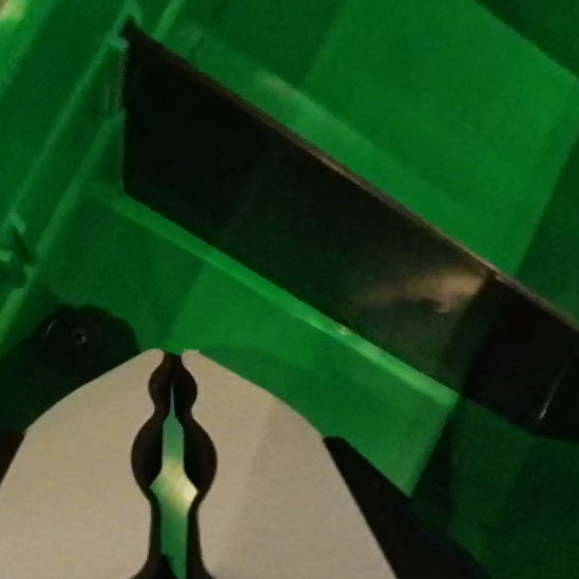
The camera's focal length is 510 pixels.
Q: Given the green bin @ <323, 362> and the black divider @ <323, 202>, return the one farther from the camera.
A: the green bin
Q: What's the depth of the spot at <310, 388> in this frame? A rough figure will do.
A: 19cm
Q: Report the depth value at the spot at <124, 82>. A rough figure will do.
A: 12cm
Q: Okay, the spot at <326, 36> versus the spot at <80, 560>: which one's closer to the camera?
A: the spot at <80, 560>
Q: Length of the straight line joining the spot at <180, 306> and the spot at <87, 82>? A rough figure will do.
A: 9cm
